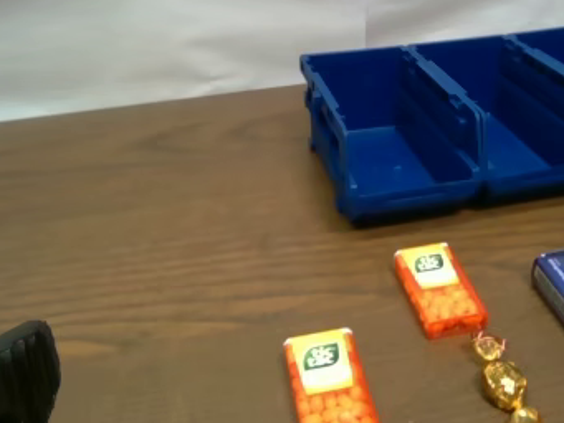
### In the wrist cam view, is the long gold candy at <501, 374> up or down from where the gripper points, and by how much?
down: 0.145 meters

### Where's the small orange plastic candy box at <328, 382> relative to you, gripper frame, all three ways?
right: 0.004 meters, down: 0.148 meters and forward: 0.123 meters

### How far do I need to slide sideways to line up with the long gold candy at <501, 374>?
right: 0.092 meters

